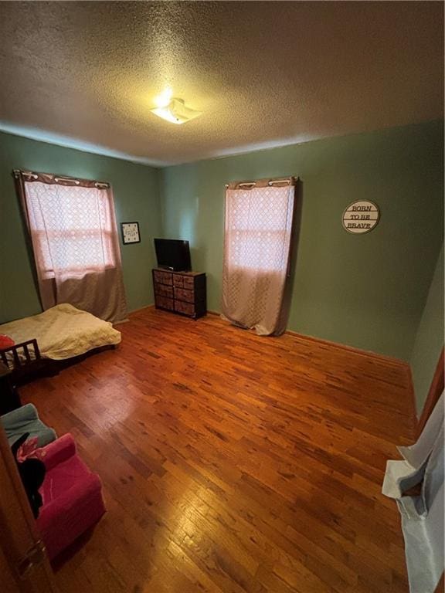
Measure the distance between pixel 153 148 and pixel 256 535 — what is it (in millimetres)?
3674

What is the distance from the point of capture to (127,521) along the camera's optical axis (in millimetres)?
1245

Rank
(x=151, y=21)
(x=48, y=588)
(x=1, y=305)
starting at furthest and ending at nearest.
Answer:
(x=1, y=305), (x=151, y=21), (x=48, y=588)

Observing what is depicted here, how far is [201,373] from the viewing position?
8.11 ft

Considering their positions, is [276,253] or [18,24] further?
[276,253]

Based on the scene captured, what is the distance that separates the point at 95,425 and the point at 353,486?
1.88 meters

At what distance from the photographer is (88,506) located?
1.17 meters

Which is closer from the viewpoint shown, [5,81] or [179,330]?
[5,81]

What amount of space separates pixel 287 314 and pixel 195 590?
2.68 meters

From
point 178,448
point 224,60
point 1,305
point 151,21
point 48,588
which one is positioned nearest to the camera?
point 48,588

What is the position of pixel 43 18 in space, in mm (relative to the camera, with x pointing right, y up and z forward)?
(-773, 1204, 988)

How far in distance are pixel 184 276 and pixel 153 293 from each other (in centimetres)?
94

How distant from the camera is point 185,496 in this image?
4.48 feet

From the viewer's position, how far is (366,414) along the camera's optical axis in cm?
195

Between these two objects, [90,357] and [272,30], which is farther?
[90,357]

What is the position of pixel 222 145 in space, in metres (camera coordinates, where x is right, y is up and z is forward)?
(0.00, 1.82, 2.76)

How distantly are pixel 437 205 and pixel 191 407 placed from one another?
2.93 metres

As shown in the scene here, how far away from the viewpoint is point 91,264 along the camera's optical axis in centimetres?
330

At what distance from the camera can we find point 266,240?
3.06 m

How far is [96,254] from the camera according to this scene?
10.9ft

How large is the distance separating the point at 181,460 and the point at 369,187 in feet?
9.95

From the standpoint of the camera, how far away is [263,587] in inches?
40.5

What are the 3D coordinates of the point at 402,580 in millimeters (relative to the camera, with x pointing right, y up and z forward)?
(834, -1313, 1057)
